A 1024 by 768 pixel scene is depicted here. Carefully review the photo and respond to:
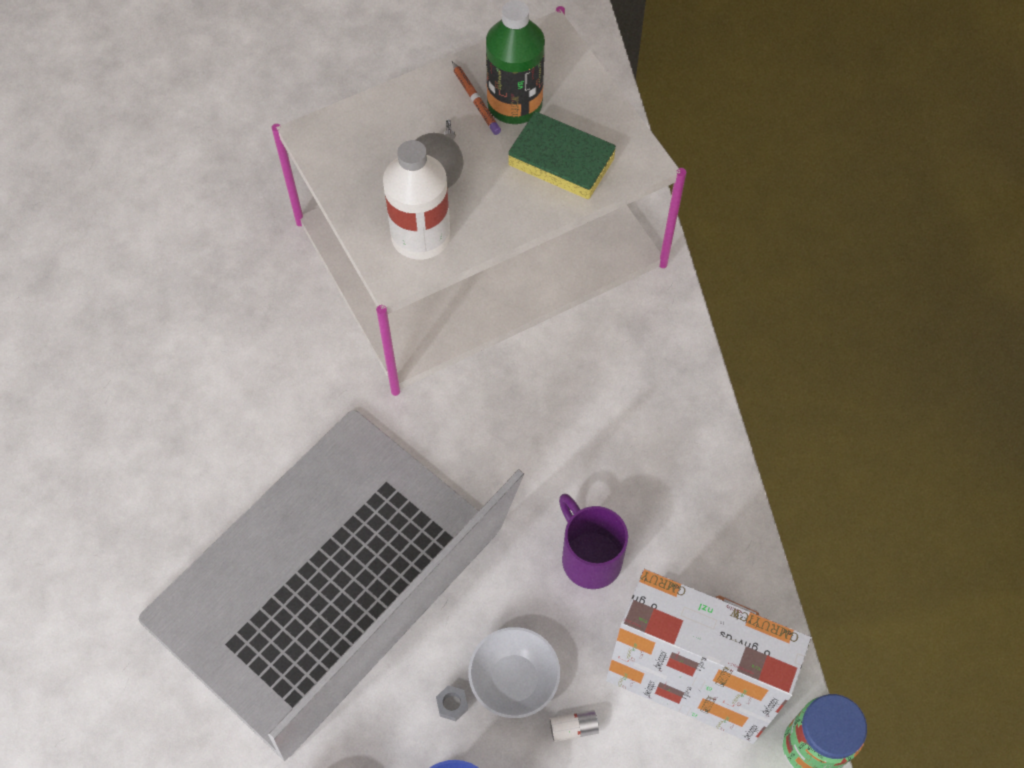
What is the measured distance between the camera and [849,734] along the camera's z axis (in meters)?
1.31

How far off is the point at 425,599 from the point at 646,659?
249 mm

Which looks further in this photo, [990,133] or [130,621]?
[990,133]

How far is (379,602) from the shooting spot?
1474 millimetres

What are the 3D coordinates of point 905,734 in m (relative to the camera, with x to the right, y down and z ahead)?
(0.677, 0.603, 2.221)

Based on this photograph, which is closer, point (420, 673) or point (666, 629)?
point (666, 629)

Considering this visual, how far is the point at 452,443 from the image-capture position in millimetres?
1578

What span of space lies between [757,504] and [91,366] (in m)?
0.84

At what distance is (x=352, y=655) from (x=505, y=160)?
61.7 cm

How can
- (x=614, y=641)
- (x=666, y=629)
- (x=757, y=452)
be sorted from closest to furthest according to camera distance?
(x=666, y=629)
(x=614, y=641)
(x=757, y=452)

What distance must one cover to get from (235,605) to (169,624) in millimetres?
76

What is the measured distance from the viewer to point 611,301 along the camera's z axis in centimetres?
167.1

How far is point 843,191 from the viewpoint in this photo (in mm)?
2742

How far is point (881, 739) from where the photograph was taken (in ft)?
7.27

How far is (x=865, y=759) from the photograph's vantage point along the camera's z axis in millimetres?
2201

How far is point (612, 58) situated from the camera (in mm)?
1857

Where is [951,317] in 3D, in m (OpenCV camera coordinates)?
(0.886, -0.134, 2.601)

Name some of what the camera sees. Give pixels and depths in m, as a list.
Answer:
- jar [825, 733]: 1.309 m
- bottle [515, 65]: 1.456 m
